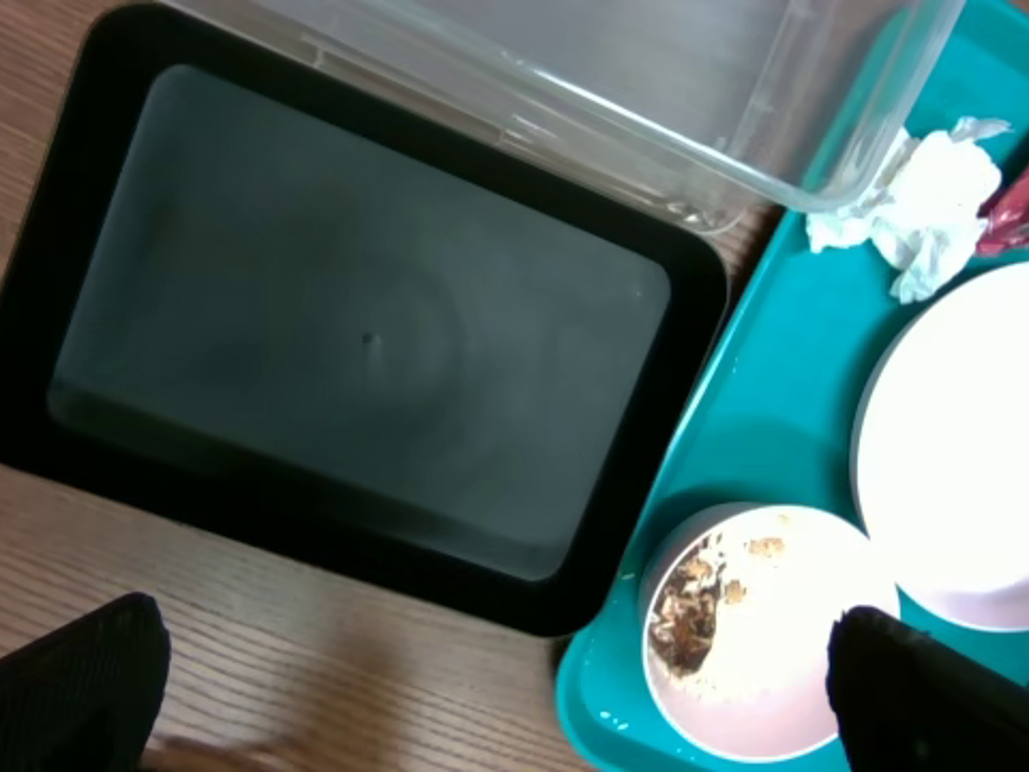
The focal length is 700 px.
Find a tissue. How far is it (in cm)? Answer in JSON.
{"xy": [916, 213], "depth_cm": 31.3}
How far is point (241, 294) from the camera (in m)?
0.31
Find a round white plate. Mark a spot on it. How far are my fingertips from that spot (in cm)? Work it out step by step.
Where the fingertips would meet: pixel (495, 635), depth ≈ 9.5 cm
Round white plate: pixel (1021, 438), depth ≈ 35.7 cm
Forward = object depth - fingertip depth = 35.7 - 9.5 = 26.2 cm
Right of the fingertips ≈ 26.9 cm
Down from the fingertips ≈ -0.8 cm
Straight-line distance = sqrt(forward^2 + right^2 + down^2) = sqrt(26.2^2 + 26.9^2 + (-0.8)^2) = 37.6 cm
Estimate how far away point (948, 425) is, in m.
0.35
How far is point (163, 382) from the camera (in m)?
0.31
